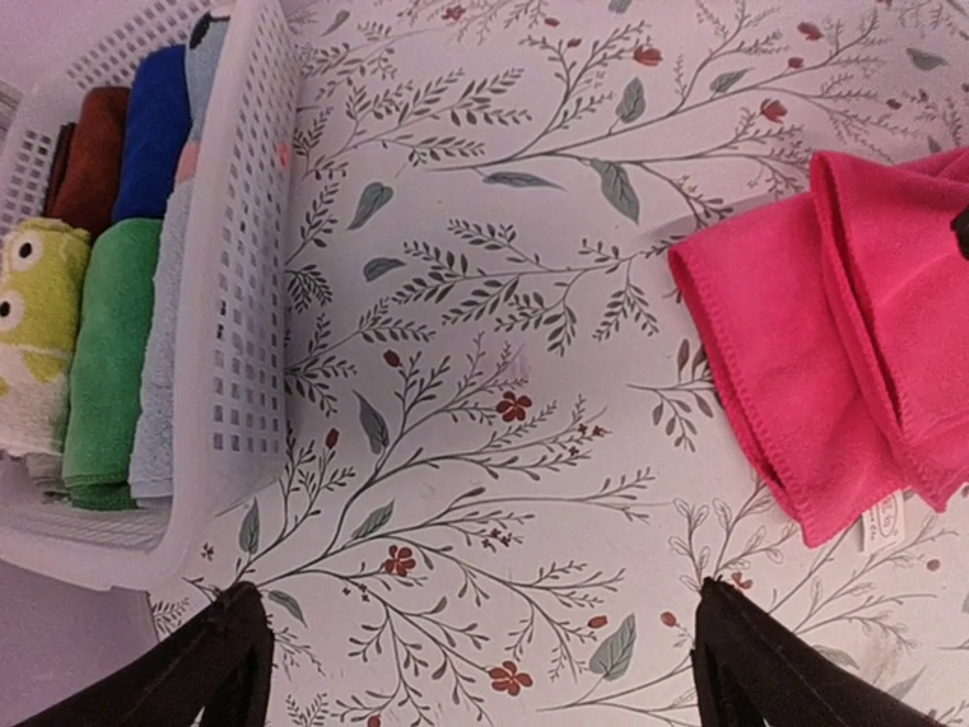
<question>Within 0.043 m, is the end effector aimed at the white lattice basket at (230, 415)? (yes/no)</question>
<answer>no</answer>
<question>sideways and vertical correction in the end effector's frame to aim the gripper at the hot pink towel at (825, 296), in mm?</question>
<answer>150 mm to the right, 29 mm up</answer>
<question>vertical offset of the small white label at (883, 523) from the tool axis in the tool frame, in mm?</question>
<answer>53 mm down</answer>
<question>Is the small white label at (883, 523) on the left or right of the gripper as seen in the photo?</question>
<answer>right</answer>
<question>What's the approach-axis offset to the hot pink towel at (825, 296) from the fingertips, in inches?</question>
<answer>4.8 in</answer>
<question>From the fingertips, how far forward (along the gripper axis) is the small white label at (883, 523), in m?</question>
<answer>0.061 m</answer>
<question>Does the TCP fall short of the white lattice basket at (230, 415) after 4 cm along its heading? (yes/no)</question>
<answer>yes</answer>
